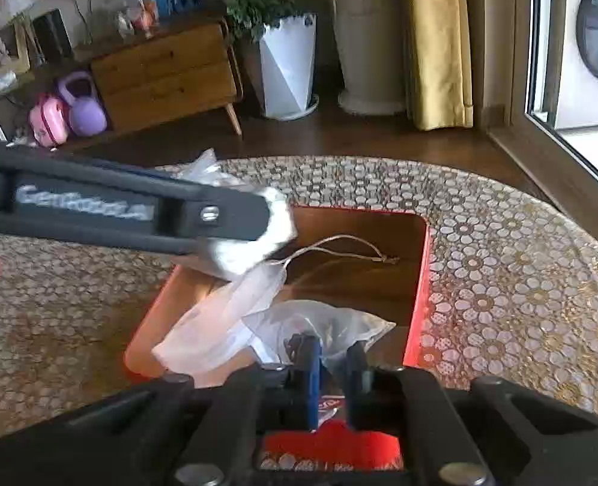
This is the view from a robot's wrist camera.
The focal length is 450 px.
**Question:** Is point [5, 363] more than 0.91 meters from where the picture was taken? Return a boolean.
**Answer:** False

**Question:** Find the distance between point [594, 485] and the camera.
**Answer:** 0.044 meters.

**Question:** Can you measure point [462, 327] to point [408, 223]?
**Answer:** 0.091 meters.

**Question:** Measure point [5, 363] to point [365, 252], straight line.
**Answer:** 0.379 meters.

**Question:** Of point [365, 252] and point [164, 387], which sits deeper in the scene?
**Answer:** Point [365, 252].

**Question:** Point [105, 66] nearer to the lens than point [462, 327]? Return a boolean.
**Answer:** False

